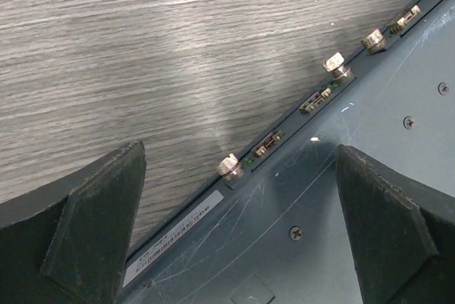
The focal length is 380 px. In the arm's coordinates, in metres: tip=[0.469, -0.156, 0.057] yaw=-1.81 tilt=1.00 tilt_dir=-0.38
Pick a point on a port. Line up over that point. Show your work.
Port: at (274, 136)
Going straight down, the gripper lands at: (227, 152)
Gap right in the picture ≈ 0.019 m
Gap up in the picture ≈ 0.007 m
Picture right, in the arm's axes = (cos(yaw), sin(yaw)) = (cos(-1.81), sin(-1.81)) = (-0.237, -0.972)
Picture up, in the arm's axes = (-sin(yaw), cos(yaw)) = (0.972, -0.237)
Move = gap right × picture right + gap up × picture up = 0.019 × (-0.237, -0.972) + 0.007 × (0.972, -0.237) = (0.002, -0.020) m
New position = tip + move = (0.469, -0.156) + (0.002, -0.020) = (0.471, -0.176) m
Distance to move = √(0.002² + (-0.020)²) = 0.02010 m
Already lined up (within 0.02 m)? 0.02010 ≥ 0.02, so no
